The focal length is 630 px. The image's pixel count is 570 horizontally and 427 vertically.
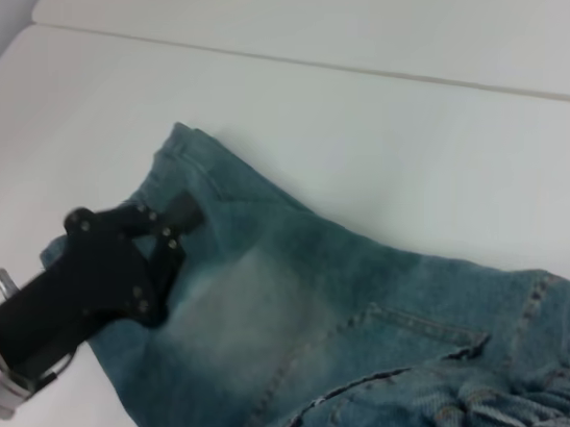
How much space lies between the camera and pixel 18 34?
0.821 meters

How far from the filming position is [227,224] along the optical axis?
1.587 feet

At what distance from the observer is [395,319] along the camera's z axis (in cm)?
39.1

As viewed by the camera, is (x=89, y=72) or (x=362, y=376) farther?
(x=89, y=72)

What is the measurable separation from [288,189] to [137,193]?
0.481ft

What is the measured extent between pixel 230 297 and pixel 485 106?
226mm

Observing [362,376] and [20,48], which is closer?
[362,376]

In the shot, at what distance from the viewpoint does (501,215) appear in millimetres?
401

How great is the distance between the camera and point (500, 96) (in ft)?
1.457

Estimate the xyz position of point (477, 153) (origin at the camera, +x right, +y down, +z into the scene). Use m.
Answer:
(0.131, -0.041, 0.430)

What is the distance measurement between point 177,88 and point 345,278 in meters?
0.293

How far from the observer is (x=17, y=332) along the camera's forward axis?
0.328 meters

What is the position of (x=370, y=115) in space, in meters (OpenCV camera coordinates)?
(0.066, -0.076, 0.489)

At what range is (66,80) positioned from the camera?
71.6 centimetres

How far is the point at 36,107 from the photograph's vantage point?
2.348 ft

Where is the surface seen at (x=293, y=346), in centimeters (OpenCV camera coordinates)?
(0.6, 8.8, 41.9)

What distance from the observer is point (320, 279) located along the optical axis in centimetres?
43.2

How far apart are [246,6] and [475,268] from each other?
1.227 ft

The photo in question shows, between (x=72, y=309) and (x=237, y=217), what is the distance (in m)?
0.174

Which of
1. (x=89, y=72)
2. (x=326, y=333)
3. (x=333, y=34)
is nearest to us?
(x=326, y=333)

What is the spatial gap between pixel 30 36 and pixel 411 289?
24.80 inches

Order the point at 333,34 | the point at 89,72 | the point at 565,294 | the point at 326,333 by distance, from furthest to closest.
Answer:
1. the point at 89,72
2. the point at 333,34
3. the point at 326,333
4. the point at 565,294

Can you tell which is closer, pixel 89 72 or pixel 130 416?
pixel 130 416
